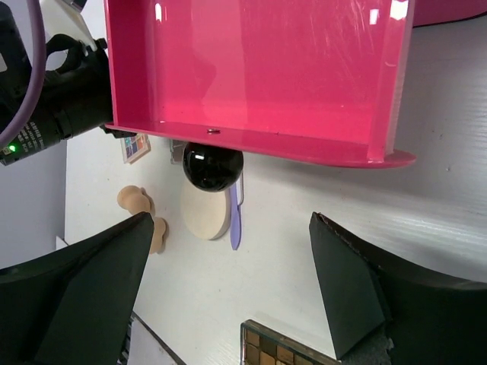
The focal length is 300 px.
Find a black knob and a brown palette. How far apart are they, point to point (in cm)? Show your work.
Black knob: at (211, 167), depth ≈ 14.3 cm
Brown palette: at (264, 346), depth ≈ 30.2 cm
Difference in the image plane ≈ 17.6 cm
Depth difference = 30.2 − 14.3 = 15.9 cm
Straight-line distance = √(difference in the image plane² + depth difference²) = √(17.6² + 15.9²) = 23.7 cm
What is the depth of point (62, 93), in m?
0.261
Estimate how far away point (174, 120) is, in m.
0.194
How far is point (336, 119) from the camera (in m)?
0.119
